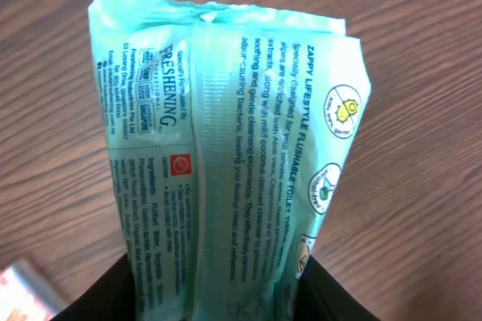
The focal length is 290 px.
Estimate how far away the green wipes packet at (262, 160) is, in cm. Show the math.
Real span ≈ 5.4 cm
Edges: (110, 160), (344, 160)
Apparent span = 344 − 110 = 234 px
Depth = focal length × real span ÷ apparent span = 290 × 5.4 ÷ 234 = 6.7 cm
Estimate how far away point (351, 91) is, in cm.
6.4
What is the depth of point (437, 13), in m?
0.248
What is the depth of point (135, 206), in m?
0.068
